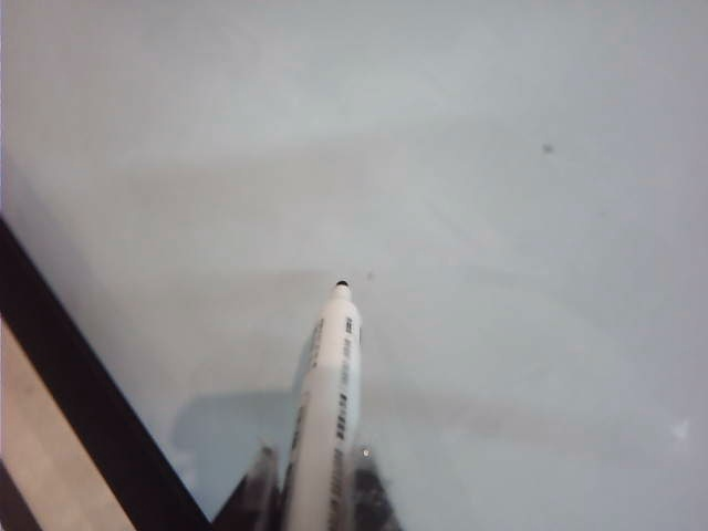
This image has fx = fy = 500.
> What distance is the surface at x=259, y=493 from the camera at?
85 mm
